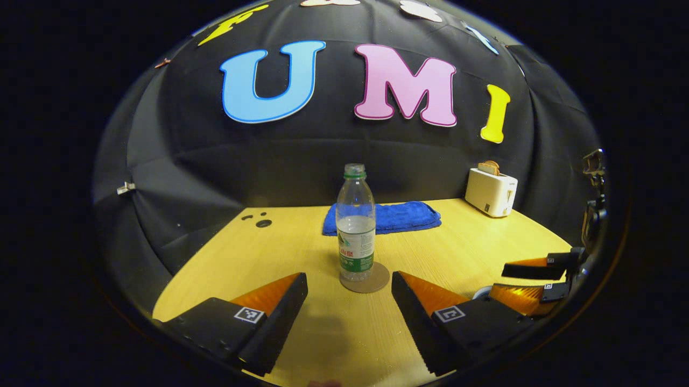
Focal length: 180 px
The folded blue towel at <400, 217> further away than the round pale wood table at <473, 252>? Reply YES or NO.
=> YES
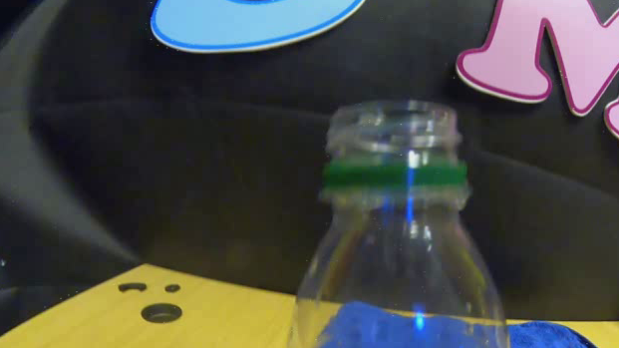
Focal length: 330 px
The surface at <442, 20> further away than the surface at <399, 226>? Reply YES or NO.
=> YES
